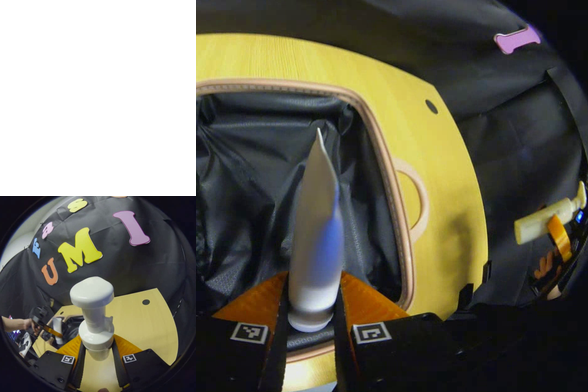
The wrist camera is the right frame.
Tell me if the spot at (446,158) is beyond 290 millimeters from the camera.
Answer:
yes
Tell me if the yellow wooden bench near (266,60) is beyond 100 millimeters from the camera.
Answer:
yes
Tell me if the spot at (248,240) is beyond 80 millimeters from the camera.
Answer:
yes
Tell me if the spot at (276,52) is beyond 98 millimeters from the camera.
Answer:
yes
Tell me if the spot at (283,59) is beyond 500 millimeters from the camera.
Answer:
no
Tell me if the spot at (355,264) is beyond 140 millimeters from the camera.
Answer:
yes
